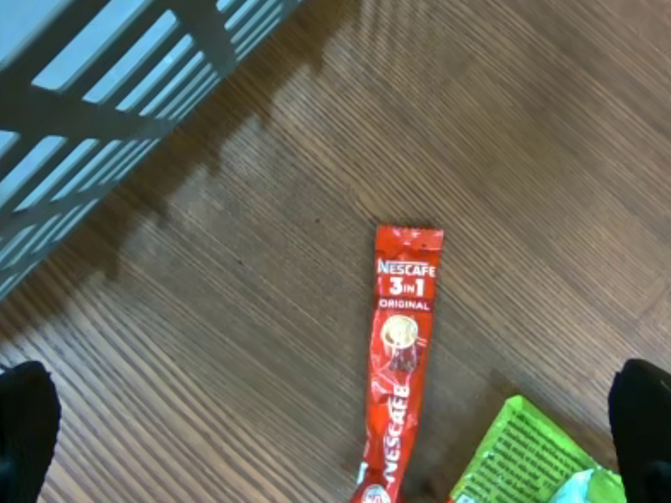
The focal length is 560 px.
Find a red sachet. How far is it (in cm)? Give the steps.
Position in the image: (409, 247)
Endpoints: (369, 363), (426, 368)
Apparent size = sqrt((426 - 369)**2 + (368 - 363)**2) = 57 px
True size ~ 2.9 cm
Depth = focal length * true size / apparent size = 560 * 2.9 / 57 = 28.5 cm
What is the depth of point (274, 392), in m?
0.290
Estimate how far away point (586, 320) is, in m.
0.297
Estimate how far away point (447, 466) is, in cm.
29.5
